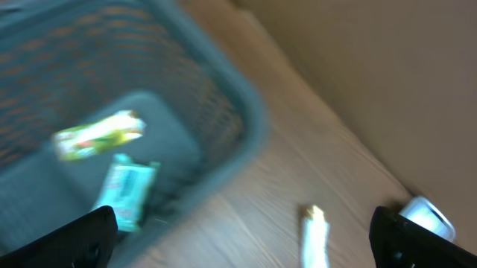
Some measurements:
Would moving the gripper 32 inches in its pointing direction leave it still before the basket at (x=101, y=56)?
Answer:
Nope.
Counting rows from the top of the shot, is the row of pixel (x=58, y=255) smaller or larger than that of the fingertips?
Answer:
Larger.
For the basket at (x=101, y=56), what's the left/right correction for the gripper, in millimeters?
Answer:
Left: 220 millimeters.
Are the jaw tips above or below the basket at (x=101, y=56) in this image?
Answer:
Below.
